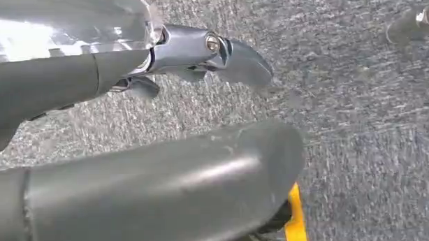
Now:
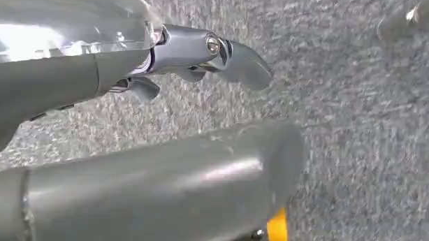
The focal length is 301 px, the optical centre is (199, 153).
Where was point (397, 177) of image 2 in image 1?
[420, 182]
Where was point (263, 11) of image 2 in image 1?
[270, 23]
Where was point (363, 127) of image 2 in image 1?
[379, 132]
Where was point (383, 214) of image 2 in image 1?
[407, 221]
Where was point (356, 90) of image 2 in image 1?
[369, 95]
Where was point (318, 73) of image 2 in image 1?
[329, 81]
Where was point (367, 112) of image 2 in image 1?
[383, 116]
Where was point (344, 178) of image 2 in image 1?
[363, 185]
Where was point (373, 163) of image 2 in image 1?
[393, 168]
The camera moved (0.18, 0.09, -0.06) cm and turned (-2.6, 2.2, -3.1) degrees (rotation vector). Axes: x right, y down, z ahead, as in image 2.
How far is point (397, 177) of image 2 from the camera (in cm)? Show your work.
Match in image 1: (420, 182)
Lens distortion: small
With the camera's turn undone = (420, 182) rotated by (2.6, -2.2, 3.1) degrees = (400, 179)
Parallax in x = 400 - 397 = 3 px, too small to triangulate
Estimated depth ≈ 21.9 cm
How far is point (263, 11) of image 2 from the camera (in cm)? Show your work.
Match in image 1: (270, 23)
Lens distortion: small
With the camera's turn undone = (270, 23) rotated by (2.6, -2.2, 3.1) degrees = (267, 12)
Parallax in x = 267 - 263 = 4 px, too small to triangulate
Estimated depth ≈ 20.2 cm
